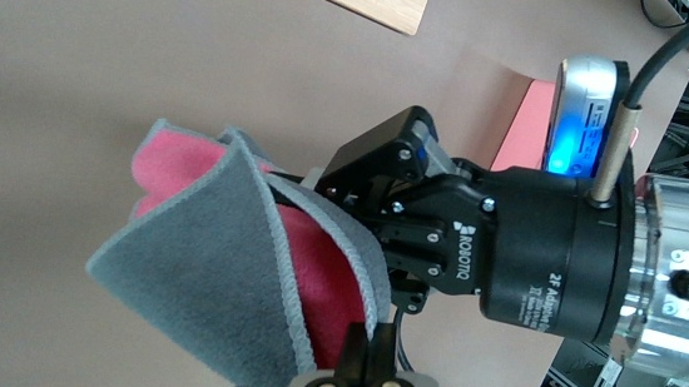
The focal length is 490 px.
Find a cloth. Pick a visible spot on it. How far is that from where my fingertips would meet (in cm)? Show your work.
Where the fingertips would meet: pixel (370, 351), depth ≈ 16.4 cm
Cloth: pixel (233, 263), depth ≈ 18.1 cm
Ahead = object depth - fingertip depth = 18.1 - 16.4 = 1.7 cm
Right of the fingertips ≈ -5.2 cm
Down from the fingertips ≈ -2.7 cm
Straight-line distance = sqrt(ahead^2 + right^2 + down^2) = sqrt(1.7^2 + (-5.2)^2 + (-2.7)^2) = 6.1 cm
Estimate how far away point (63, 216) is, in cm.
47.0
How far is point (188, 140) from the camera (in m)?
0.24
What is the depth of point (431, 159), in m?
0.23
